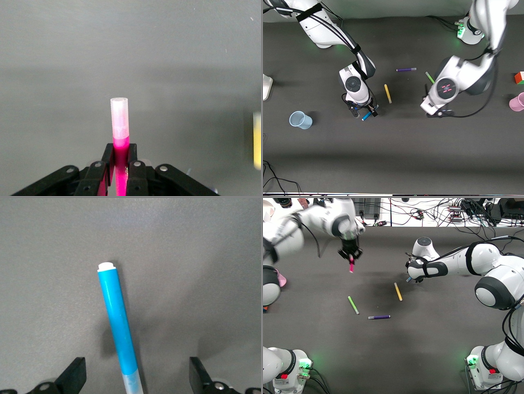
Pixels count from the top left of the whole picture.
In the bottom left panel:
Query: To center the gripper on the bright blue marker at (119, 332), go left or right?
Result: Left
